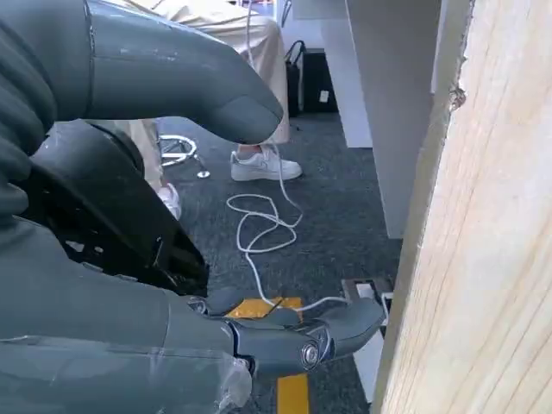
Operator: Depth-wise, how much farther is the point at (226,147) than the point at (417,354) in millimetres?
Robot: The point at (226,147) is farther by 1623 mm.
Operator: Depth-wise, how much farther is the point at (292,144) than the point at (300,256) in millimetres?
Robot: The point at (292,144) is farther by 685 mm.
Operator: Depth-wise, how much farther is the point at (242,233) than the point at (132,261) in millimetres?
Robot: The point at (242,233) is farther by 874 mm.
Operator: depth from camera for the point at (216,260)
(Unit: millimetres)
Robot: Estimated at 1142 mm.
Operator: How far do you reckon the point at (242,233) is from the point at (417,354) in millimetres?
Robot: Just about 1085 mm.
